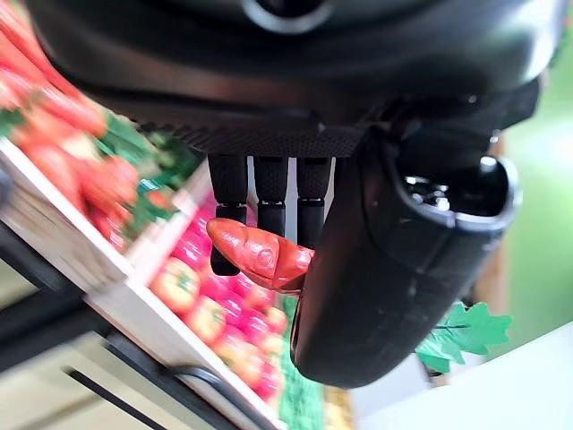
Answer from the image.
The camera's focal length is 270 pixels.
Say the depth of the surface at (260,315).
about 54.4 centimeters
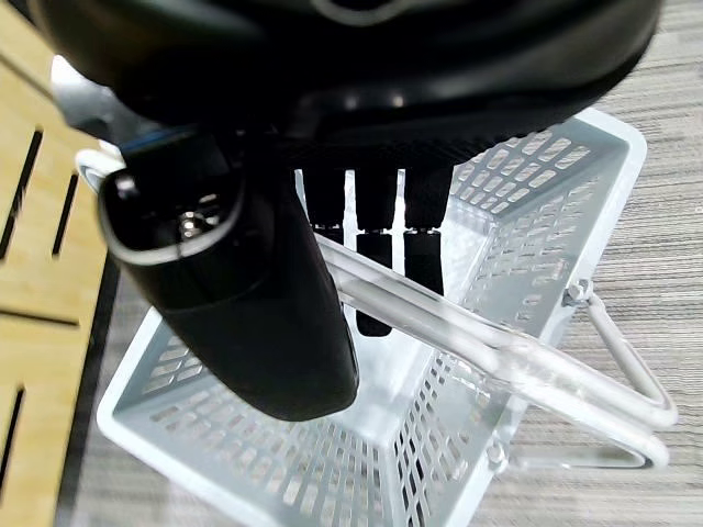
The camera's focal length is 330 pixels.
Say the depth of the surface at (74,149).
about 69.7 centimeters
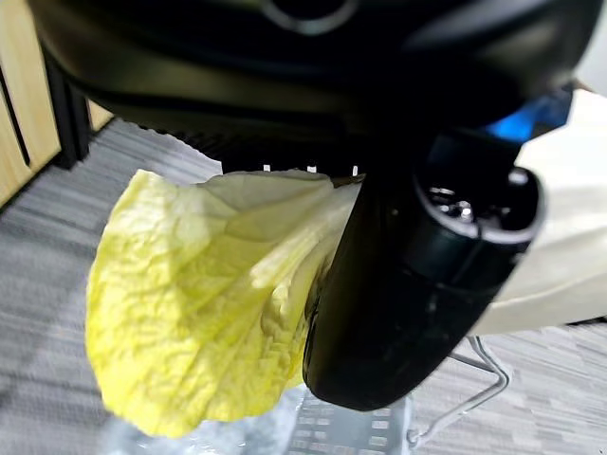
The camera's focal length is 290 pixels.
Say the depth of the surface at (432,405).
about 85.2 centimeters
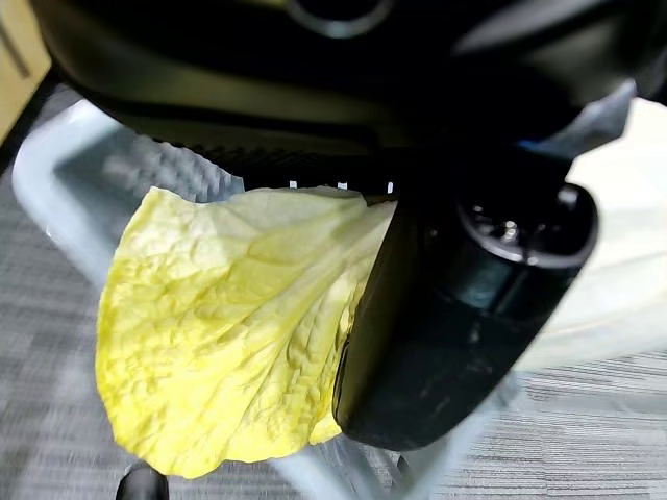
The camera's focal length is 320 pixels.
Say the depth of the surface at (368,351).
about 6.9 centimeters
